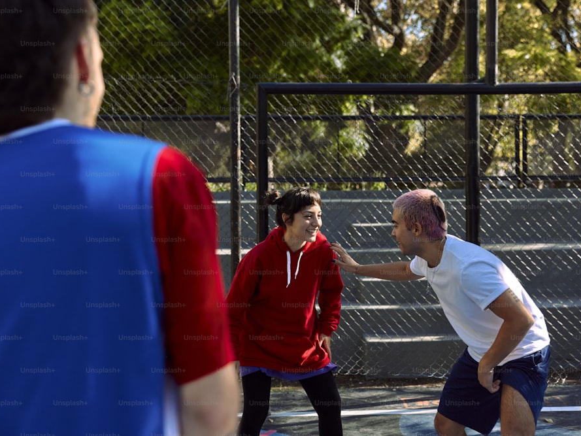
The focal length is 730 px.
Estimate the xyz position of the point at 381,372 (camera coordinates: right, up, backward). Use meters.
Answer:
(0.86, -1.46, -6.83)

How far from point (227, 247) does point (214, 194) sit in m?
0.91

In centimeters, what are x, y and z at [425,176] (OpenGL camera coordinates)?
(156, 48, -840)

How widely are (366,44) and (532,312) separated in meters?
10.0

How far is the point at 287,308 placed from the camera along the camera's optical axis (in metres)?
4.16

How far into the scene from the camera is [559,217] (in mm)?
7964

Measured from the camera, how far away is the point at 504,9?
1558 centimetres

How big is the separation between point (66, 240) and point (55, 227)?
2cm

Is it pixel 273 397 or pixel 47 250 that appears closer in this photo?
pixel 47 250

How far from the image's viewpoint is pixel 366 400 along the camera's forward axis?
6040 millimetres

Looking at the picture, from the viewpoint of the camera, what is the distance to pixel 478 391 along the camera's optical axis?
145 inches

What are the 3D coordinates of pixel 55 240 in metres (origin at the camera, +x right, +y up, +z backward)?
(-0.33, -0.03, -1.01)

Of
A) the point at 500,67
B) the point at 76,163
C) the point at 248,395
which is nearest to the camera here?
the point at 76,163

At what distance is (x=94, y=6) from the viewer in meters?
1.15

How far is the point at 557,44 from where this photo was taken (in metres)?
15.3

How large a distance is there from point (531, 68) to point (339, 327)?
953 centimetres

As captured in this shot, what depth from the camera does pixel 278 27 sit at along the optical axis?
12.0 m

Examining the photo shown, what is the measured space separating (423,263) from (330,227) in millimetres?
4019

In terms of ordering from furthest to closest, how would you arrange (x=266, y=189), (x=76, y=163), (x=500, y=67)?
(x=500, y=67) → (x=266, y=189) → (x=76, y=163)

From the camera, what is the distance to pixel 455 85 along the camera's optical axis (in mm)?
4835

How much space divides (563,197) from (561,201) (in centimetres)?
32

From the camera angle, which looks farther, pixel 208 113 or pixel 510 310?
pixel 208 113

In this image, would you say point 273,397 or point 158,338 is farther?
point 273,397
